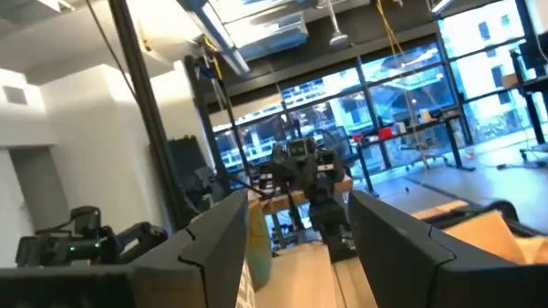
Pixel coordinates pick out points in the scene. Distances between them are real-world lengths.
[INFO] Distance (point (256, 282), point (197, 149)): 4.4 m
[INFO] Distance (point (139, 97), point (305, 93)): 4.2 m
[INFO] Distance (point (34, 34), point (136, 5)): 1.1 m
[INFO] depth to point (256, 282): 0.4 m
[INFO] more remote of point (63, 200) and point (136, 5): Point (63, 200)
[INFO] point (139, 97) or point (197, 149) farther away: Point (197, 149)
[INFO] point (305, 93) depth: 4.8 m
